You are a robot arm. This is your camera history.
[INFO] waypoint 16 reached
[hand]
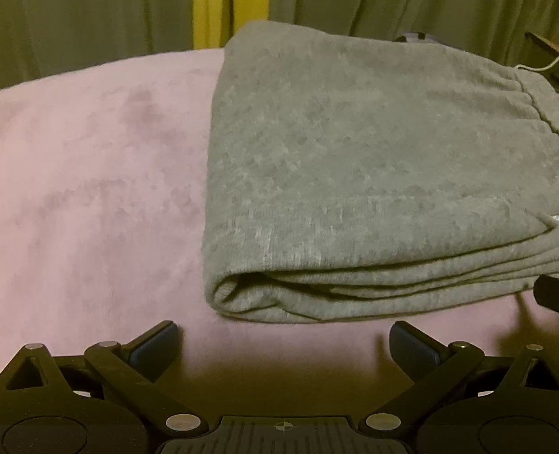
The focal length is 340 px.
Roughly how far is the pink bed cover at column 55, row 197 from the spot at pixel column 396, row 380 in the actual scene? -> 234 millimetres.
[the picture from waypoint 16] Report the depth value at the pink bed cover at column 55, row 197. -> 195 millimetres.
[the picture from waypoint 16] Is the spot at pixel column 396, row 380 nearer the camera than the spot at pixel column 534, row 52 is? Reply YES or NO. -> YES.
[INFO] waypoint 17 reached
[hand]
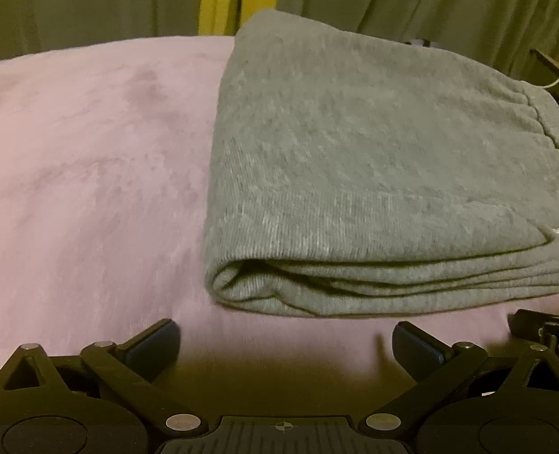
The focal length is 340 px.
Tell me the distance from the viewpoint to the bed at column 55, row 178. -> 181 millimetres.
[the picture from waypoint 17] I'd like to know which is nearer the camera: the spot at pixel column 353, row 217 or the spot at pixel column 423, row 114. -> The spot at pixel column 353, row 217.
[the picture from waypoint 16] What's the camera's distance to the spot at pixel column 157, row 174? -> 211 millimetres.
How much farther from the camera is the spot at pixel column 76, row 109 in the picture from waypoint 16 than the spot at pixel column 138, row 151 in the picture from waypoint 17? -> 61 millimetres.
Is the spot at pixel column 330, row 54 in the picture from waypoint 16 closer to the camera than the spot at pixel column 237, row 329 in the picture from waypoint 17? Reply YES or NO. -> NO.
